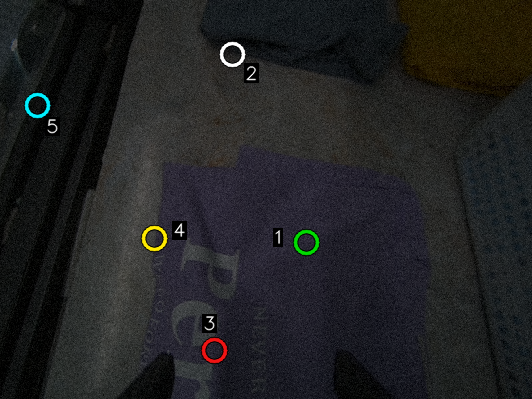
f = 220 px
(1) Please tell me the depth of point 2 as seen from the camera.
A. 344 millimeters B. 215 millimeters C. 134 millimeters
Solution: B
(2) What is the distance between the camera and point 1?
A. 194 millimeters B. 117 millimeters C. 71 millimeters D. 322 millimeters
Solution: A
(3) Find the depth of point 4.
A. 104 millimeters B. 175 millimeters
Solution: B
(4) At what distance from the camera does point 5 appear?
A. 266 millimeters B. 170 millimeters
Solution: B
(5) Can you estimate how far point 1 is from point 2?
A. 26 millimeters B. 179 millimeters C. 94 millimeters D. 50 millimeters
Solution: B
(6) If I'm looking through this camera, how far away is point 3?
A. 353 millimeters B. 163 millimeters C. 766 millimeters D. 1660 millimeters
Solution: B
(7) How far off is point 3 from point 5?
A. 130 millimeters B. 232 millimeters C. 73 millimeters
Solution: B
